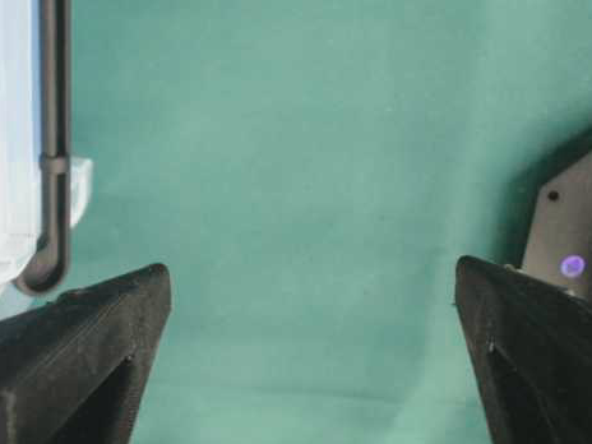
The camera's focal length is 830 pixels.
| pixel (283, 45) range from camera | 14 inches |
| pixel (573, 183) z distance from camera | 15 inches |
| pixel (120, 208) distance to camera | 15 inches |
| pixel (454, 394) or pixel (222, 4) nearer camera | Pixel (222, 4) |
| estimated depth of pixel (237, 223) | 16 inches |
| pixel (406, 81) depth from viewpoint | 15 inches |
